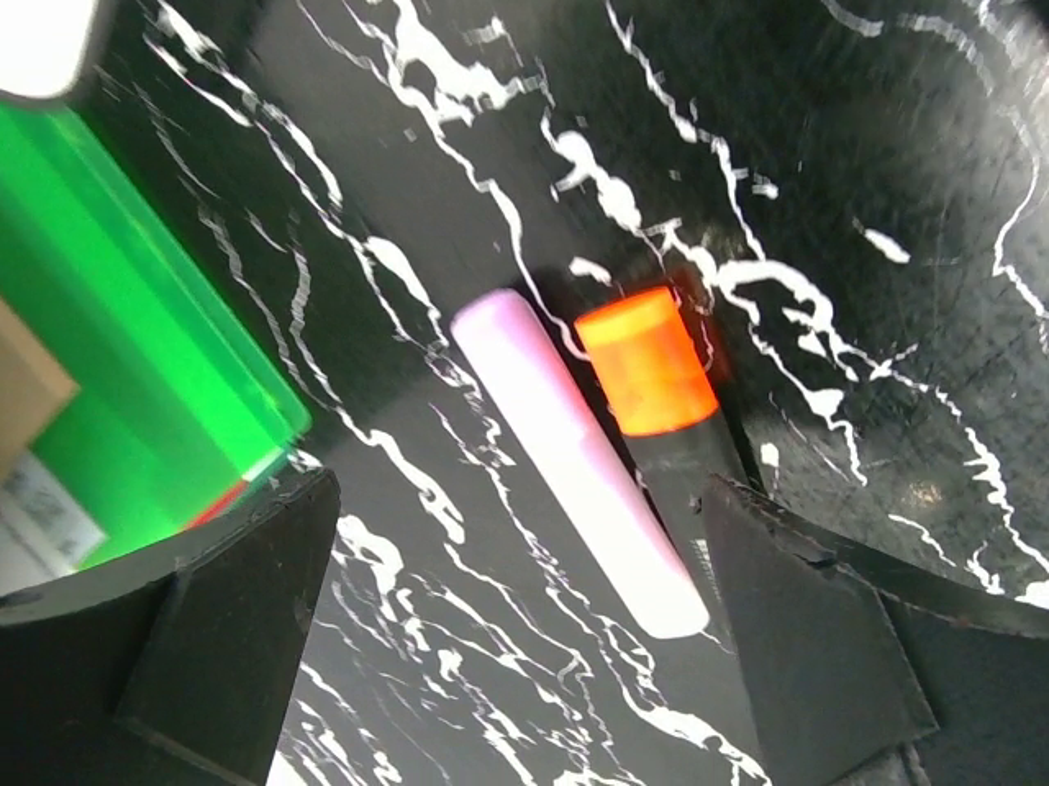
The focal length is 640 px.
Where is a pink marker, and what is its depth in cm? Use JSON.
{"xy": [500, 336], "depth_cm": 17.2}
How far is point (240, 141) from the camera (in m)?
0.21
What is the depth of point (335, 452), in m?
0.26
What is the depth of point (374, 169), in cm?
18.8
